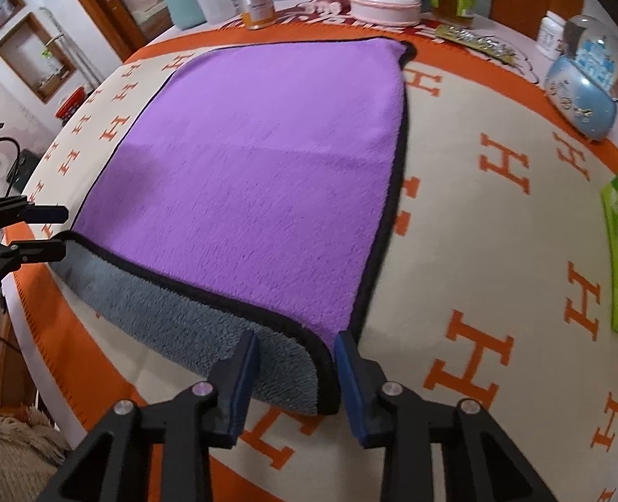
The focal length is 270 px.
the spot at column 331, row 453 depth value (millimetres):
111
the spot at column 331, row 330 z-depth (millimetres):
133
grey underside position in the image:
column 172, row 312
